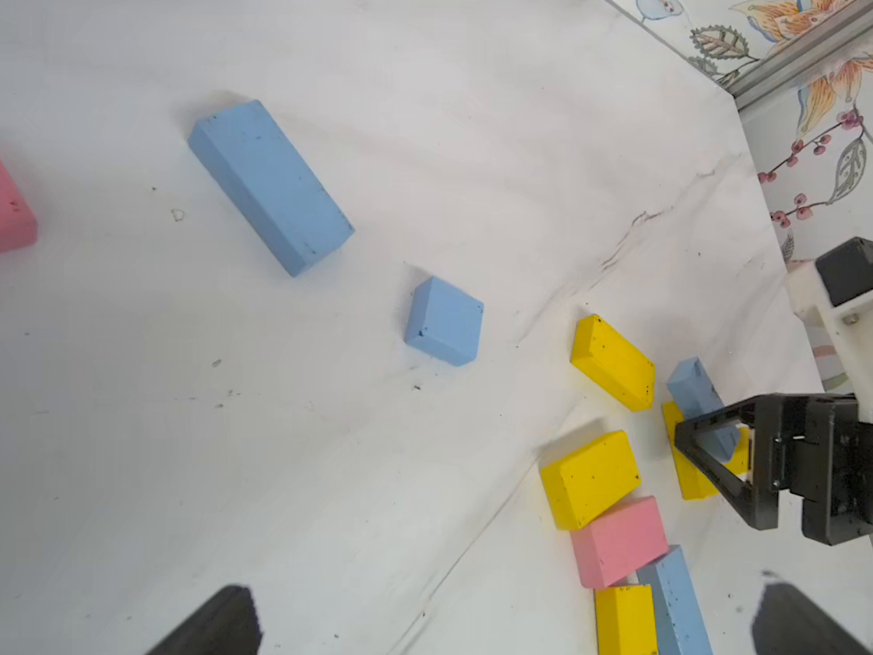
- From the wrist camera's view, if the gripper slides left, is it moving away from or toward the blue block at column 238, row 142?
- toward
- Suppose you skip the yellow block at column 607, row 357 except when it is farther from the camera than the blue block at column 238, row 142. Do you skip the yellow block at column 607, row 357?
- no
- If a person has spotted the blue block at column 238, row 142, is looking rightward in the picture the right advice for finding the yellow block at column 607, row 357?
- yes
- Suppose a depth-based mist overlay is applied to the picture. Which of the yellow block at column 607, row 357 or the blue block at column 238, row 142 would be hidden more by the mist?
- the yellow block
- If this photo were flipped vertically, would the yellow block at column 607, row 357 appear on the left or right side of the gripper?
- right
